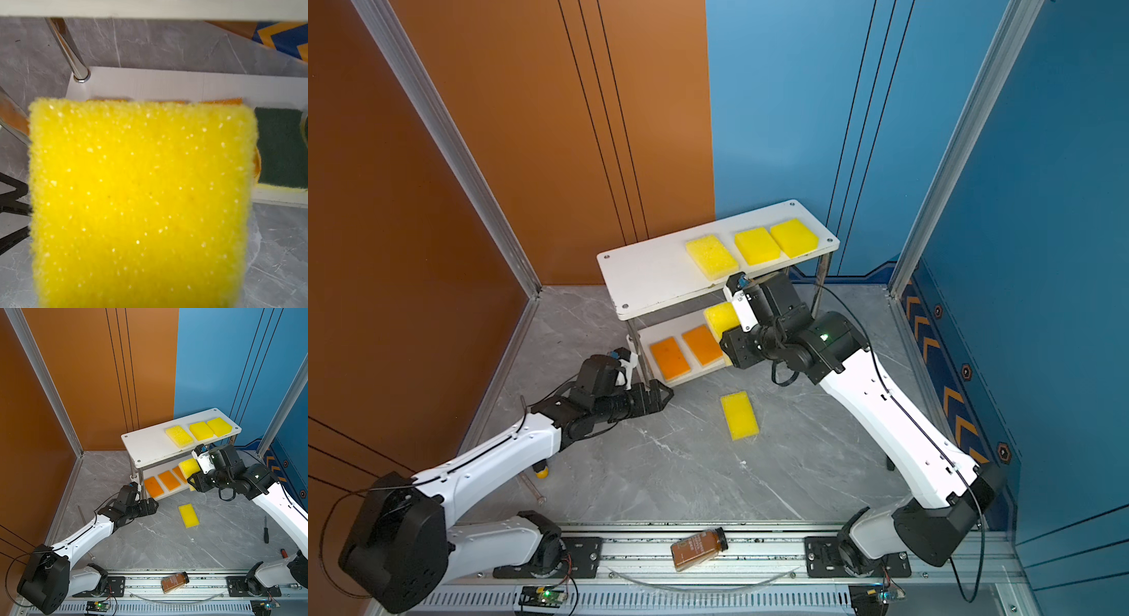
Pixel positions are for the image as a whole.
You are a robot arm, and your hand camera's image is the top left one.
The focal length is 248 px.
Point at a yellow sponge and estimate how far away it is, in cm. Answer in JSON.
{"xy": [141, 203], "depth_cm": 7.6}
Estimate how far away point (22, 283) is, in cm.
40.8
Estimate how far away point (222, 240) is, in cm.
7.7
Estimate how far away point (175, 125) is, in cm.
7.4
